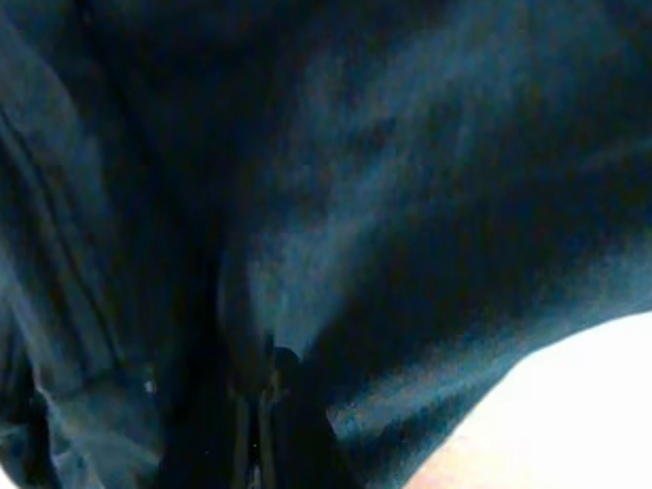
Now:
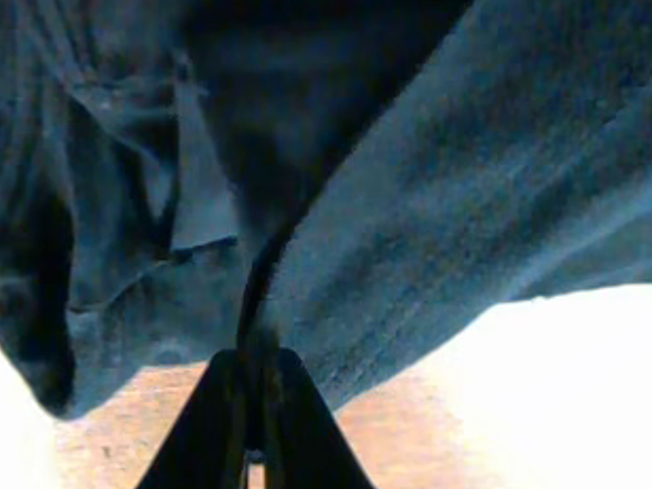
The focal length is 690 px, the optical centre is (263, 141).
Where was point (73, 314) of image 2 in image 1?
[55, 455]
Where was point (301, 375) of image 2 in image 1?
on the gripper
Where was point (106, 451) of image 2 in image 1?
out of view
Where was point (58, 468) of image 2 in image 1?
out of view
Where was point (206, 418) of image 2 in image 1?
on the gripper
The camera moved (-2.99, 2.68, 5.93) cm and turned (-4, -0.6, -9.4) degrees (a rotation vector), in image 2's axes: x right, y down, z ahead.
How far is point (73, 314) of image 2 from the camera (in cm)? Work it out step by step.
Match in image 1: (55, 455)
Lens distortion: small
With the camera's turn undone = (55, 455) rotated by (4, 0.6, 9.4) degrees = (25, 362)
Disparity in x = 25 - 73 = -48 px
Pixels from centre = 25 - 263 = -238 px
Depth = (focal length × move right - pixels from centre × move ahead) / disparity = (690 × (-2.99) - (-238) × 5.93) / (-48) = (-2063.1 - (-1411.34)) / (-48) = -651.76 / (-48) = 13.6 cm
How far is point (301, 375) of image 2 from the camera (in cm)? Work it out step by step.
Match in image 1: it moves with the camera, so can't triangulate
Depth ≈ 8.3 cm
